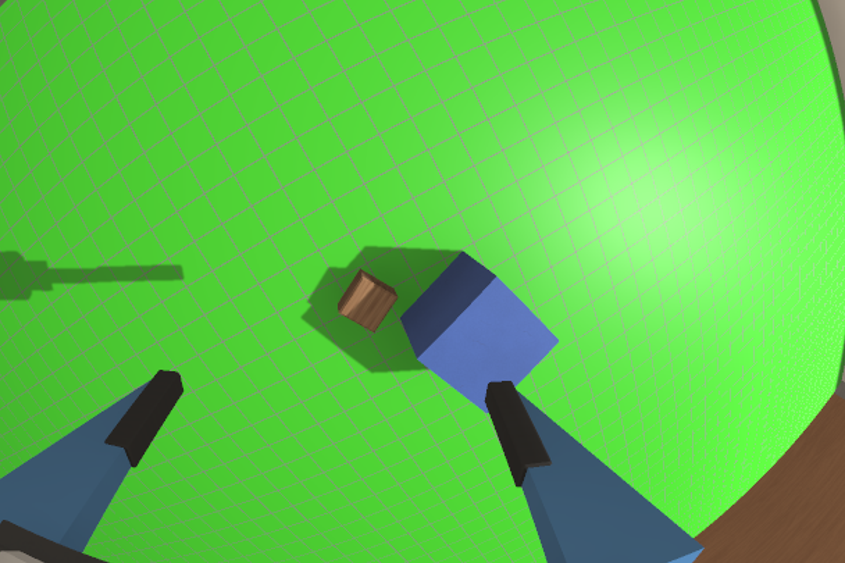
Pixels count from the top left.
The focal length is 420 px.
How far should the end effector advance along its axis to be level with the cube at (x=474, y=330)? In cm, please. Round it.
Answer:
6
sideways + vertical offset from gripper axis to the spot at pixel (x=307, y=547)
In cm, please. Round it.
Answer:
3 left, then 21 down
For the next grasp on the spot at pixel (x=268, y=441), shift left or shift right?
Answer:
left
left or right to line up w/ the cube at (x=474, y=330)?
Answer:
right
